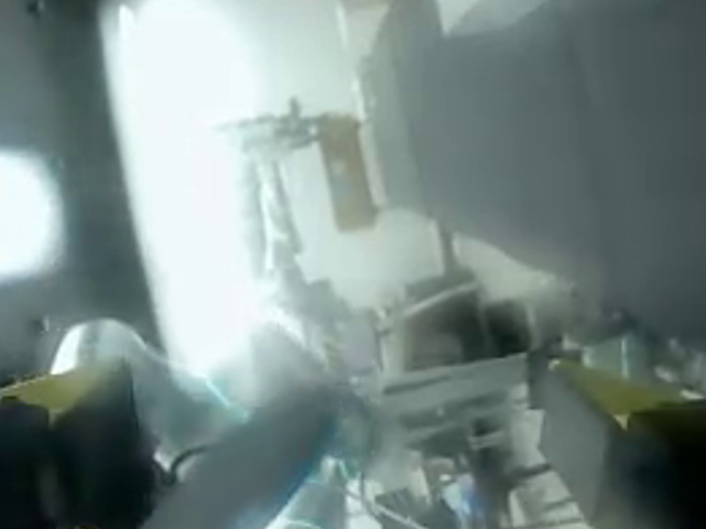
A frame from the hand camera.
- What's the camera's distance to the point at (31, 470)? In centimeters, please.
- Looks like 6.1 centimeters.
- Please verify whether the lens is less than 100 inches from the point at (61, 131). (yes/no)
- No
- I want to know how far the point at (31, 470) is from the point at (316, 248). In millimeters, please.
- Best guess: 4703 millimeters.
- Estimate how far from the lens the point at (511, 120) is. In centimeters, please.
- The depth is 86.4 centimeters.
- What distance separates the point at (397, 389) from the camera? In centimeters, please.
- 233.7 centimeters from the camera.
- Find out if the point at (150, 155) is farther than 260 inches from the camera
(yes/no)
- No
